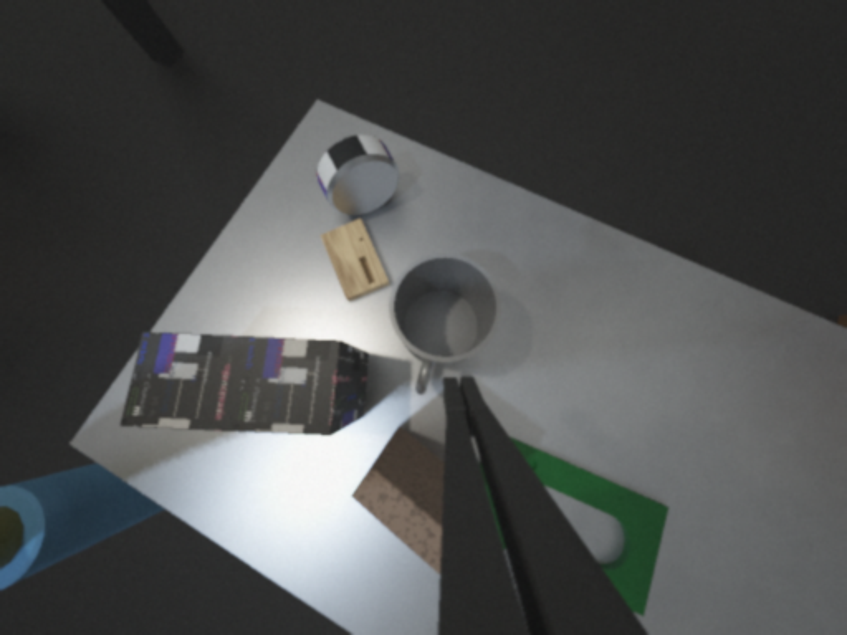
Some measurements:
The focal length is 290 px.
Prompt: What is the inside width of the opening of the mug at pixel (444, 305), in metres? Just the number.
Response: 0.083

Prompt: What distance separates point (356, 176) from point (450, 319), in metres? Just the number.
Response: 0.178

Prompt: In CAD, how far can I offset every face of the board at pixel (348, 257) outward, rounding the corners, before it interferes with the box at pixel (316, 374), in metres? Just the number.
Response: 0.056

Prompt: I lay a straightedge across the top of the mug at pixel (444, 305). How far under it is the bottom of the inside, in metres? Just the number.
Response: 0.092

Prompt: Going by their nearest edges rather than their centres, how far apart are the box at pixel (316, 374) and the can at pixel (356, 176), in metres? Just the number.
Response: 0.153

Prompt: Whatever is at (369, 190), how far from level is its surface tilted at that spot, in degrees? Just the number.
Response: 90

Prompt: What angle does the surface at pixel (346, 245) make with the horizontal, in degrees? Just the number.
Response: 0

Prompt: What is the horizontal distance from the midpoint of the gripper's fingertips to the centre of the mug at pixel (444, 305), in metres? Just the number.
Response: 0.062

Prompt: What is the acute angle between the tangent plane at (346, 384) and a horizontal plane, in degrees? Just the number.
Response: 90

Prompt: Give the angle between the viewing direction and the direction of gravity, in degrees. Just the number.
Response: 12

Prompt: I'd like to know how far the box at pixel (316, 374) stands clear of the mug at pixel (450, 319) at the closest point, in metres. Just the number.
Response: 0.040

